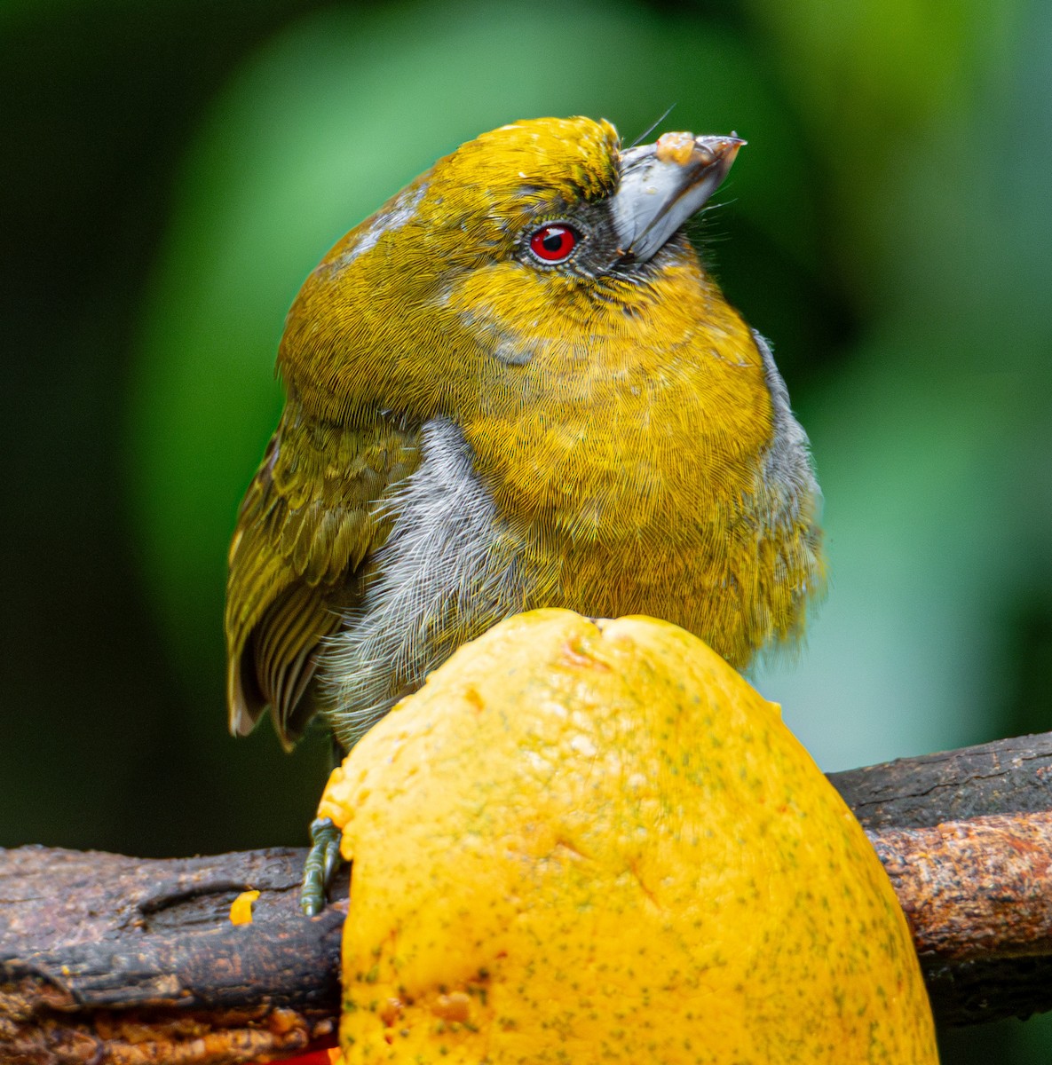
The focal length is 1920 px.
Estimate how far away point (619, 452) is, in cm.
27.2
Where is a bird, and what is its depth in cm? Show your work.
Pixel: (514, 432)
Endpoints: (229, 688), (740, 147)
Span in pixels = sqrt((740 - 229)**2 + (688 - 147)**2) = 744 px
Physical span ~ 11.0 cm
Distance = focal length * physical span / span in pixels = 1920 * 11.0 / 744 = 28.4 cm
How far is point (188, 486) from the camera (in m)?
0.341
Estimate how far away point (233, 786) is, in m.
0.385
